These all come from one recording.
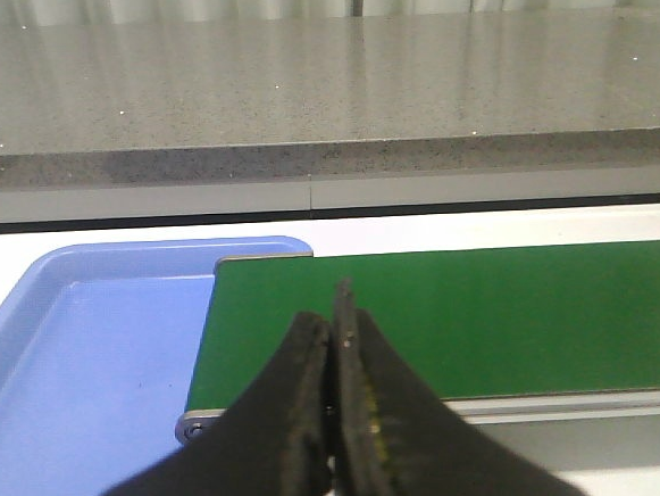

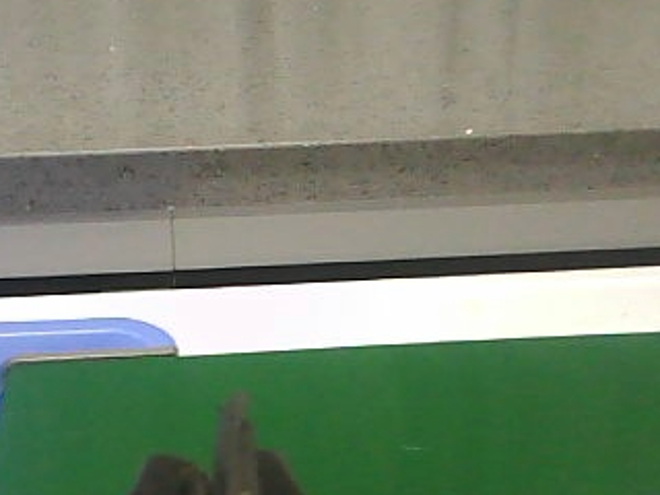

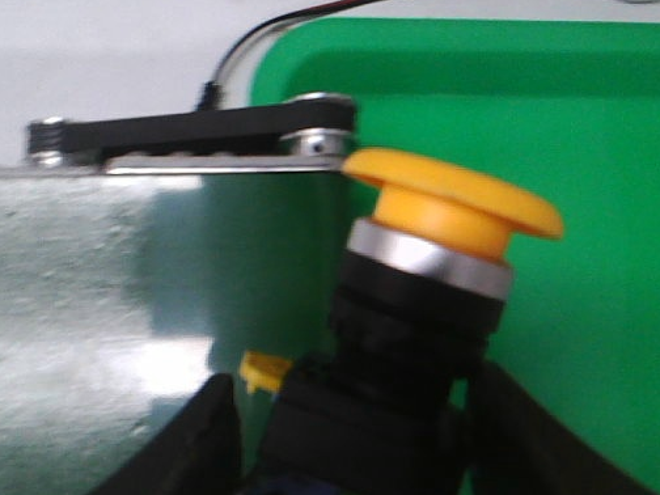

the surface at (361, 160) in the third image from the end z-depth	59 cm
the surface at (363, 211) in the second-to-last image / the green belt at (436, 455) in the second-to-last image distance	25 cm
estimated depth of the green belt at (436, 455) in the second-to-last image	39 cm
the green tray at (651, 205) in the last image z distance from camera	30 cm
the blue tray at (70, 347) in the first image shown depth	47 cm
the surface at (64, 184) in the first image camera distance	59 cm
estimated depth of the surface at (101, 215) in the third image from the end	62 cm
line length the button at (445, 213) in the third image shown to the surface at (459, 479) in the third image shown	4 cm
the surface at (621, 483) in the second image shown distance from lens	39 cm
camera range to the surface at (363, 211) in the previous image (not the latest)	62 cm
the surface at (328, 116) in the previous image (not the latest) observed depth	63 cm
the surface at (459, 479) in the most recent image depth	8 cm
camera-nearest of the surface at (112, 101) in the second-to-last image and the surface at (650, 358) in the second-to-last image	the surface at (650, 358) in the second-to-last image
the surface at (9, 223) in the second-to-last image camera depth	59 cm
